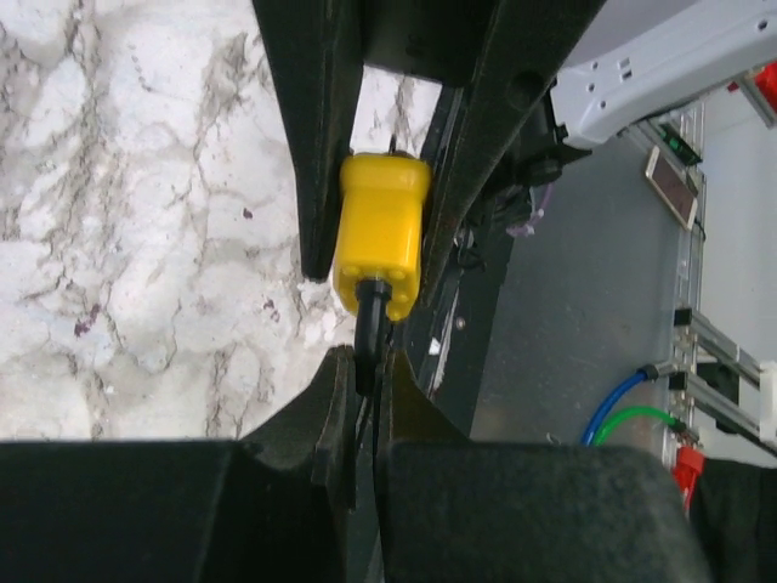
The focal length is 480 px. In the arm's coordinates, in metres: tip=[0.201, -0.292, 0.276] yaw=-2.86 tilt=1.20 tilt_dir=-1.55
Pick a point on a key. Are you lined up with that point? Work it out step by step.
Key: at (368, 330)
Where the gripper would land if lowered vertically: (194, 392)
Offset right in the image: about -0.012 m (measured in the arm's xy plane; from this camera angle, the point appears right of the landing spot)
Offset up in the image: about 0.005 m
Image right, in the arm's axes = (cos(yaw), sin(yaw)) = (cos(-2.86), sin(-2.86)) = (-0.961, -0.278)
Image up, in the arm's axes = (-sin(yaw), cos(yaw)) = (0.278, -0.961)
Move = offset right * image right + offset up * image up = -0.012 * (-0.961, -0.278) + 0.005 * (0.278, -0.961) = (0.013, -0.001) m
New position = tip + move = (0.201, -0.292) + (0.013, -0.001) = (0.214, -0.293) m
Distance to move = sqrt(0.013^2 + (-0.001)^2) = 0.013 m
Lined up (within 0.02 m)? 0.013 < 0.02, so yes
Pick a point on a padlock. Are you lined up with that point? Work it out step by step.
Padlock: at (383, 230)
Where the gripper would land if lowered vertically: (194, 392)
Offset right in the image: about -0.012 m (measured in the arm's xy plane; from this camera angle, the point appears right of the landing spot)
Offset up in the image: about 0.031 m
Image right, in the arm's axes = (cos(yaw), sin(yaw)) = (cos(-2.86), sin(-2.86)) = (-0.961, -0.278)
Image up, in the arm's axes = (-sin(yaw), cos(yaw)) = (0.278, -0.961)
Move = offset right * image right + offset up * image up = -0.012 * (-0.961, -0.278) + 0.031 * (0.278, -0.961) = (0.020, -0.026) m
New position = tip + move = (0.201, -0.292) + (0.020, -0.026) = (0.221, -0.318) m
Distance to move = sqrt(0.020^2 + (-0.026)^2) = 0.033 m
Lined up (within 0.02 m)? 0.033 >= 0.02, so no
